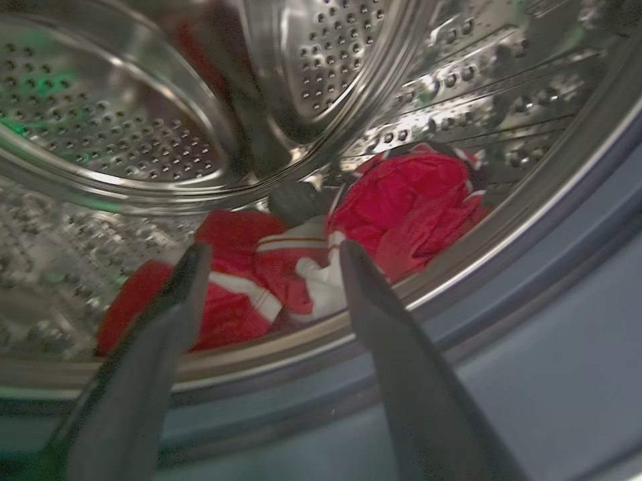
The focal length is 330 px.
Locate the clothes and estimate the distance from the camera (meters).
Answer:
[405, 200], 0.252 meters

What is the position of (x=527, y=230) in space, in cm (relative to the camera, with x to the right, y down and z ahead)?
(10.1, -0.5, 17.3)

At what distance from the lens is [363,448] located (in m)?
0.142

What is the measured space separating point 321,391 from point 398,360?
0.344 ft

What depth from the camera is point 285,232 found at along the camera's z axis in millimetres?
311

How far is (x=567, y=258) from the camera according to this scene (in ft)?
0.488

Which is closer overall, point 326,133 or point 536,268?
point 536,268

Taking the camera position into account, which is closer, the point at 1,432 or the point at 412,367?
the point at 412,367

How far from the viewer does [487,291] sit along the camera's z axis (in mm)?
168

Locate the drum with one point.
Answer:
(57, 134)

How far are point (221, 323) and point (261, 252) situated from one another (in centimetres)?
8.0

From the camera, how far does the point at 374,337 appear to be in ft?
0.272

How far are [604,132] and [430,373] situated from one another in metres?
0.160

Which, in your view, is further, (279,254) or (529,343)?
(279,254)

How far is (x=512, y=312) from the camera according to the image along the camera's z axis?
156 mm

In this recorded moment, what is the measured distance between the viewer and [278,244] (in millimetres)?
292

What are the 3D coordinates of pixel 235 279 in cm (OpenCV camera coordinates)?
(-6.3, 2.9, 23.7)

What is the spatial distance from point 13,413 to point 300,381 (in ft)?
0.400

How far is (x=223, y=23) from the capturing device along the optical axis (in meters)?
0.315
